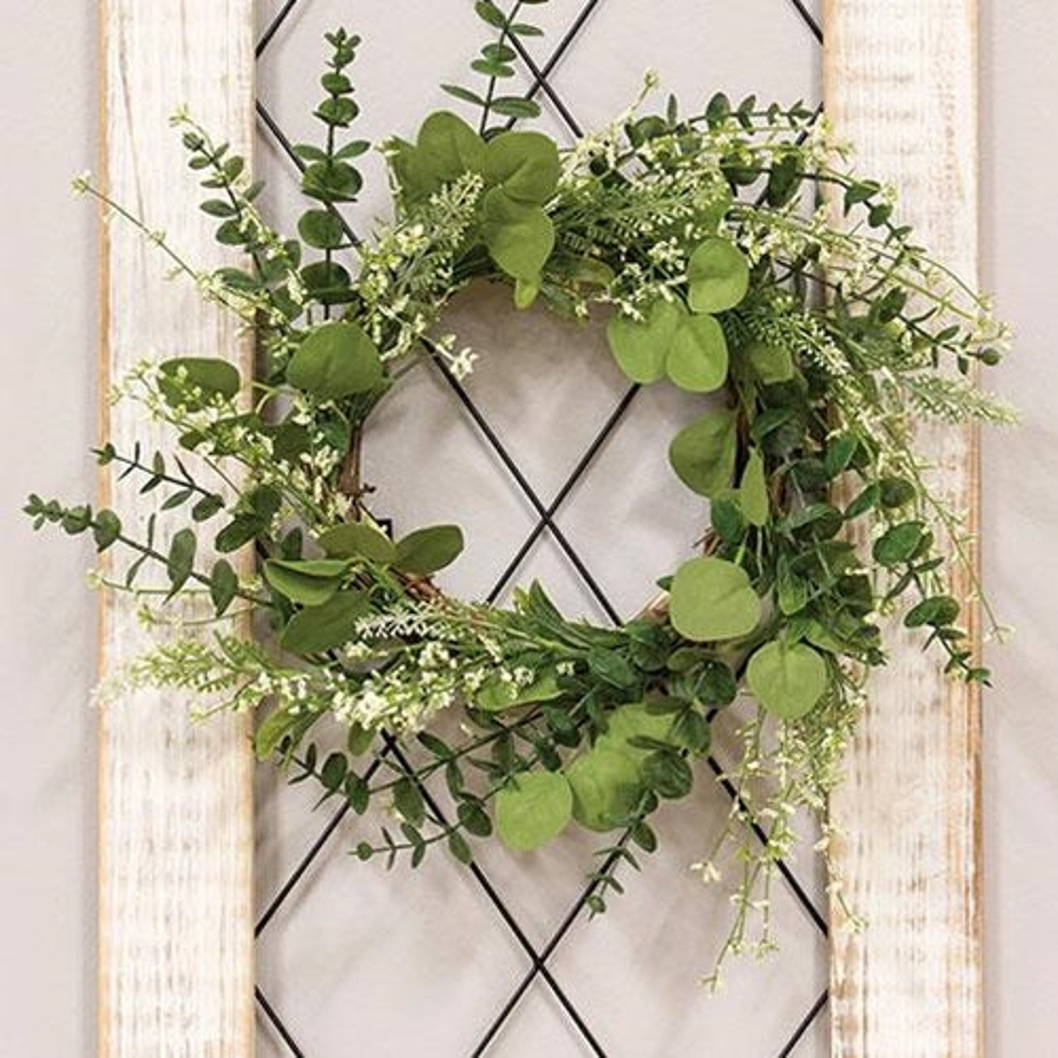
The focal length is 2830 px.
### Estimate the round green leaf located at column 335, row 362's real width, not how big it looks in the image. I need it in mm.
Around 40 mm across.

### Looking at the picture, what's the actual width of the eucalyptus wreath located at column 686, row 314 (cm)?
Maybe 42.9 cm.

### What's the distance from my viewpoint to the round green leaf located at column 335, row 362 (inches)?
Roughly 47.7 in from the viewpoint.

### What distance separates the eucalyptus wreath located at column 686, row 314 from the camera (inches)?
Depth: 48.5 in.

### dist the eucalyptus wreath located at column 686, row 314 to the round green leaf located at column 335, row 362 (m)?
They're about 0.155 m apart.

